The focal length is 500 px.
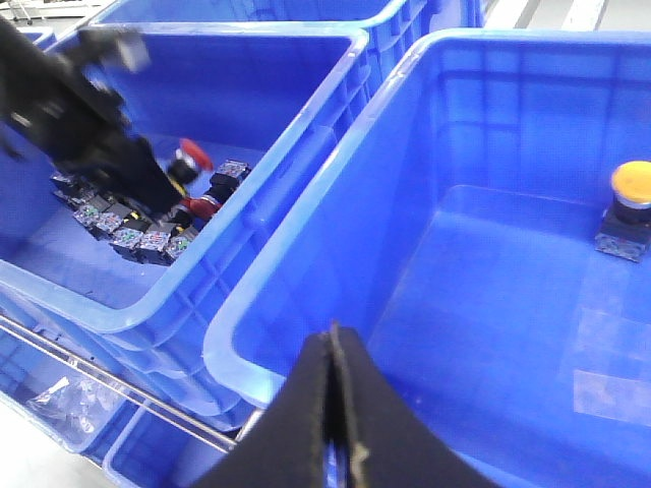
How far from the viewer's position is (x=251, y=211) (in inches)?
12.60

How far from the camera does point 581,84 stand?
352 mm

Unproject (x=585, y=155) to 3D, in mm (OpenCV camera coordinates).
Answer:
(200, -61, 393)

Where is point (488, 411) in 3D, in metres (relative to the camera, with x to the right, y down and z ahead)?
(0.110, 0.123, 0.347)

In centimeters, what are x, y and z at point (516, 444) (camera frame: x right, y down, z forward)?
(12.2, 13.8, 32.8)

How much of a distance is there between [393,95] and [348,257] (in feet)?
0.387

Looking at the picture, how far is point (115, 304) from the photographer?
499 mm

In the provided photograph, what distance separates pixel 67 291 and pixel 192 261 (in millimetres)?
75

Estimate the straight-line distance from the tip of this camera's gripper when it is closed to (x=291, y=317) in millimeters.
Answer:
174

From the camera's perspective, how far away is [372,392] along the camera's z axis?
0.085 m

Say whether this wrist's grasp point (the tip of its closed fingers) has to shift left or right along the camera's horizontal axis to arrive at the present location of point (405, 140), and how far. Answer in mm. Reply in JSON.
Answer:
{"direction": "right", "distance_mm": 57}

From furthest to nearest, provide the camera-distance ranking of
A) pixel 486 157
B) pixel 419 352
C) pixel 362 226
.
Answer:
pixel 486 157
pixel 419 352
pixel 362 226

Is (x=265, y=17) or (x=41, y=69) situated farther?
(x=265, y=17)

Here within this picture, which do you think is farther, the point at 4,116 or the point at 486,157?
the point at 486,157

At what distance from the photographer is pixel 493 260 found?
1.368 ft

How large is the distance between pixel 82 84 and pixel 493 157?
1.093ft

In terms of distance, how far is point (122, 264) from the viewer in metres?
0.536

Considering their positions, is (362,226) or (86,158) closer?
(362,226)

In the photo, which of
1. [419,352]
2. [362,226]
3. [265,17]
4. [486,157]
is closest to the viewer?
[362,226]

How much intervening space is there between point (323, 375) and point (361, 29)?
379mm

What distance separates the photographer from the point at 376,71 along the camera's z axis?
438 millimetres

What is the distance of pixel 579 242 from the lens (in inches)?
15.98

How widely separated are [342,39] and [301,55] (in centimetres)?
5.1

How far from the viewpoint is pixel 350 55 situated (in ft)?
1.300

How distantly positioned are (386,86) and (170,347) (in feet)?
0.741

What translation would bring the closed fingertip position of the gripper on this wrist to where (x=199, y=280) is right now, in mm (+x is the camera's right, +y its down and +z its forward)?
(-77, -4, 178)

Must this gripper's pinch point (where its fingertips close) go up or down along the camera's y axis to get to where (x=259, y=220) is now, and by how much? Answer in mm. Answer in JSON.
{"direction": "up", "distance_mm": 41}
